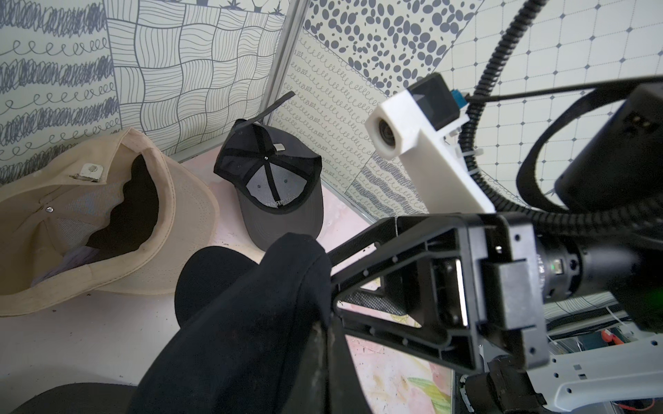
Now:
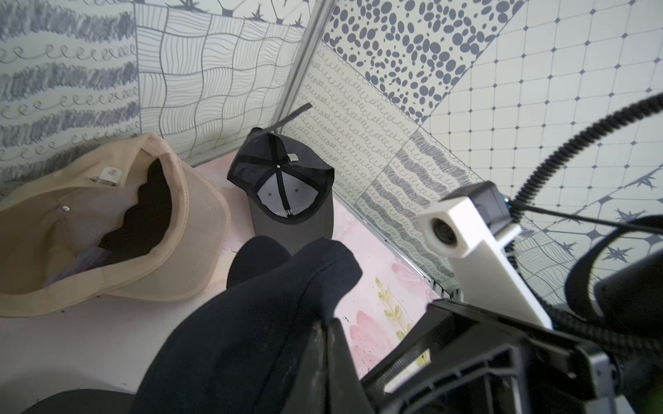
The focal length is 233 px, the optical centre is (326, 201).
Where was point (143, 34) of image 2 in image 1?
[115, 27]
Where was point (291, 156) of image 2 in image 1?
[277, 146]
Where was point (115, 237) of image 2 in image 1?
[102, 235]
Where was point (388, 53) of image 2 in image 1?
[370, 37]
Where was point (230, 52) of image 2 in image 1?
[208, 43]
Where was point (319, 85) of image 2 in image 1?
[303, 73]
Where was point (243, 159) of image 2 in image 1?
[229, 152]
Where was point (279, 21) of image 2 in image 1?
[257, 9]
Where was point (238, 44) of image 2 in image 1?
[216, 34]
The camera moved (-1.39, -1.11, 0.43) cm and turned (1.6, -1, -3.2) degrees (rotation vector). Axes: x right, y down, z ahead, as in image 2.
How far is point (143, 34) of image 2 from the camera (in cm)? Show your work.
Match in image 1: (115, 27)
Lens distortion: small, but non-square pixels can throw off triangulation
Estimated depth ≈ 29.8 cm
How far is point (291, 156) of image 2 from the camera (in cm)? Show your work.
Match in image 1: (277, 146)
Lens distortion: small
Corrected for the turn = (277, 146) rotated by (-1.6, 1, 3.2) degrees = (284, 150)
Parallax in x = 284 − 291 = -7 px, too small to triangulate
Estimated depth ≈ 46.9 cm
